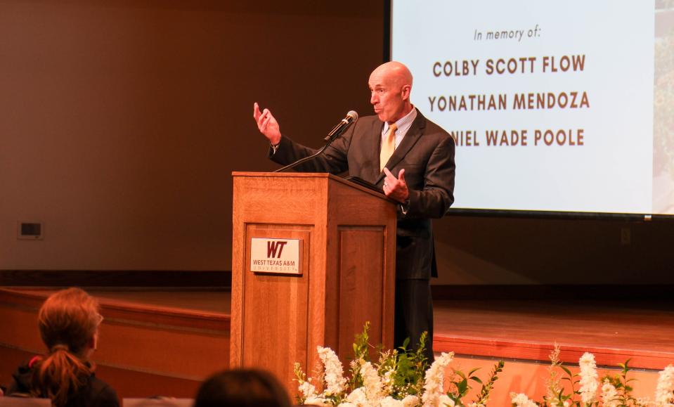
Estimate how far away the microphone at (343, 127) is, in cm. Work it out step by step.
Edges: (325, 141), (356, 111)
Physical size across the line of sight ≈ 16.7 cm
Size in the image = √((356 - 325)² + (141 - 111)²) = 43 px
Focal length ≈ 2370 px
Depth = focal length · physical size / size in the image = 2370 · 16.7 / 43 = 920.4 cm
